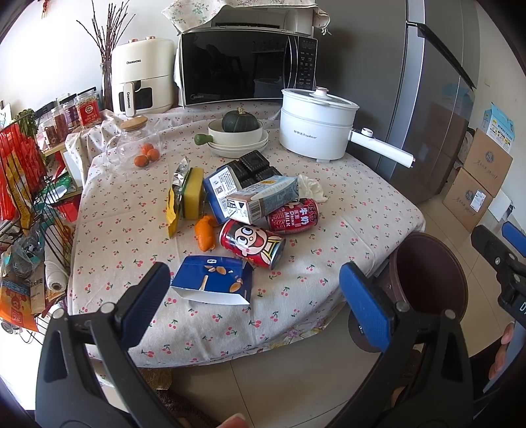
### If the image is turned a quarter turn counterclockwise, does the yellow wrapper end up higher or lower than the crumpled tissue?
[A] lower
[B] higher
A

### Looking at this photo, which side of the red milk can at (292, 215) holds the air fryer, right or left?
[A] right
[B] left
B

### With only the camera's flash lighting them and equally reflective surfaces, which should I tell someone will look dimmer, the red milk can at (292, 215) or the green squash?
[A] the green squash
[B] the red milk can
A

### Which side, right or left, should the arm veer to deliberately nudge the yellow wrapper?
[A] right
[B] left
B

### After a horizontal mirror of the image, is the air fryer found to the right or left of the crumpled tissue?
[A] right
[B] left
A

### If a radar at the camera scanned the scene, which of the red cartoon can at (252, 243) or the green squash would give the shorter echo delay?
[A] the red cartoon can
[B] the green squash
A

